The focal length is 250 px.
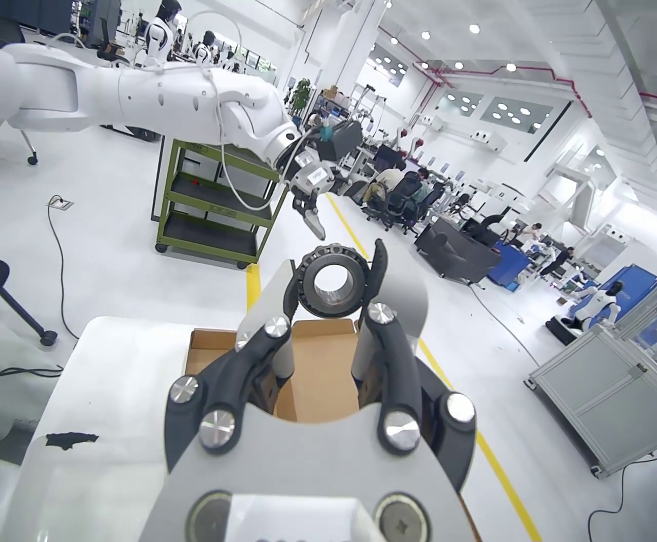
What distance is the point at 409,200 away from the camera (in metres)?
3.450

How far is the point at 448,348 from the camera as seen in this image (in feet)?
6.823

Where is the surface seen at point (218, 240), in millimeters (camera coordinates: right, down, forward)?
(-683, -138, 1618)

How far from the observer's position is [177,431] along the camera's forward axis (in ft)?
0.200

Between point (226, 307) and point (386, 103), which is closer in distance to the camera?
point (226, 307)

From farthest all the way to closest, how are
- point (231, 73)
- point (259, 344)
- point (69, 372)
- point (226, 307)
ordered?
point (226, 307) > point (69, 372) > point (231, 73) > point (259, 344)

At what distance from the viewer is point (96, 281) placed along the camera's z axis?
1178 millimetres

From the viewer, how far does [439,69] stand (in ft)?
20.297

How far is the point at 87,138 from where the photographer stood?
2.093 m

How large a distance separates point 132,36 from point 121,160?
150.65 inches

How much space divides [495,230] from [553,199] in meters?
3.633

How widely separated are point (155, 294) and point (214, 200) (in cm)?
59.9

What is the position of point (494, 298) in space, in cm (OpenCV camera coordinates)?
(249.6, 52.8, 344.7)

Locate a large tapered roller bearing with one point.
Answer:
(332, 290)

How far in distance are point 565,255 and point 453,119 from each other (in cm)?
425.0

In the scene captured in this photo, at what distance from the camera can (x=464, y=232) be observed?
308.0 cm

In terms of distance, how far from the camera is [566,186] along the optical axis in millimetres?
4849

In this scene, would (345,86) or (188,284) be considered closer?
(188,284)
